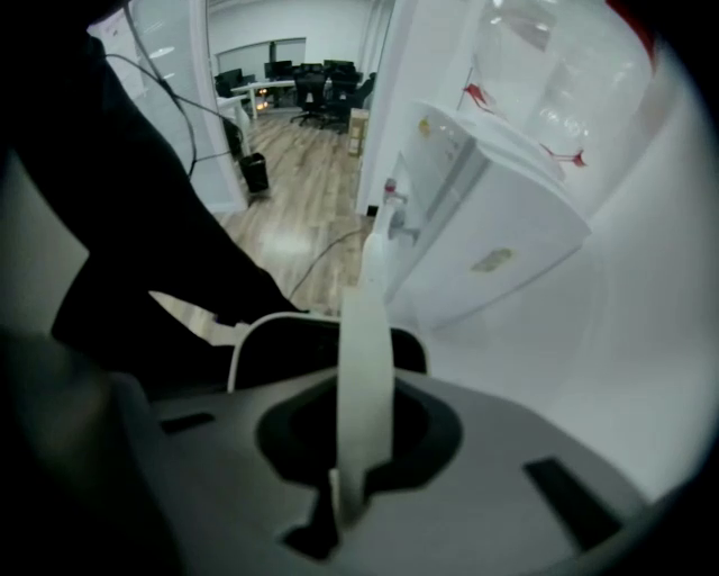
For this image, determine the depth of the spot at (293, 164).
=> 146.1 centimetres
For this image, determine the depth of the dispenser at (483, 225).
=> 15.0 centimetres
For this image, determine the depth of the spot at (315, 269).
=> 93.0 centimetres
